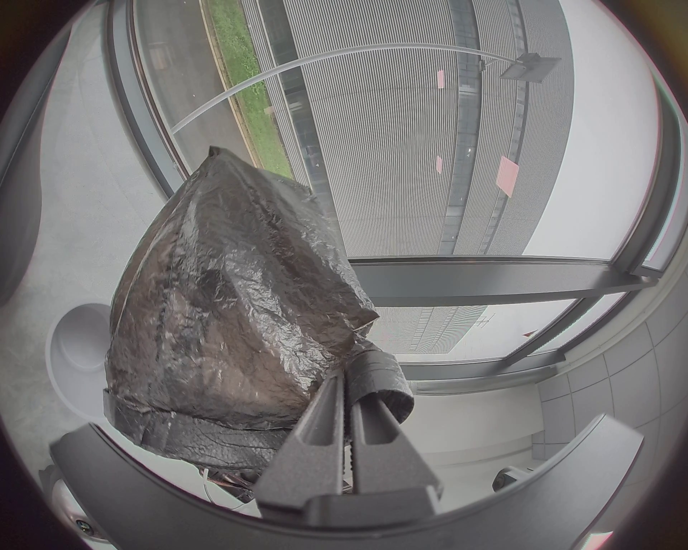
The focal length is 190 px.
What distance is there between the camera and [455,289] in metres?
0.563

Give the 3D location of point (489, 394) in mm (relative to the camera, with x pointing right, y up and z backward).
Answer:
(2031, -1651, -1887)

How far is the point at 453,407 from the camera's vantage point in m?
1.818

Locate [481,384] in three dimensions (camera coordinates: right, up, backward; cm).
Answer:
(174.1, -137.2, -181.2)

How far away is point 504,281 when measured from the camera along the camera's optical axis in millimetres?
558

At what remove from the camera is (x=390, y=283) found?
1.964 feet

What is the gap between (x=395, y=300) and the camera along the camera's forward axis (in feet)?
1.910

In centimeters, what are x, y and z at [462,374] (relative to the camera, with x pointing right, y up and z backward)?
(135.5, -112.8, -175.3)

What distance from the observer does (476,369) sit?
1.762 m

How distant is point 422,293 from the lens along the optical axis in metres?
0.568

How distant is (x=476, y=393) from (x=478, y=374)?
523 mm

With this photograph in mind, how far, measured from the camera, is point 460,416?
1705 mm

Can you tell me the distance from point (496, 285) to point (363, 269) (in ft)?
1.620

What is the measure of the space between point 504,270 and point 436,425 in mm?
2114

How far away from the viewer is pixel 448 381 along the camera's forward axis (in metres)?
1.772
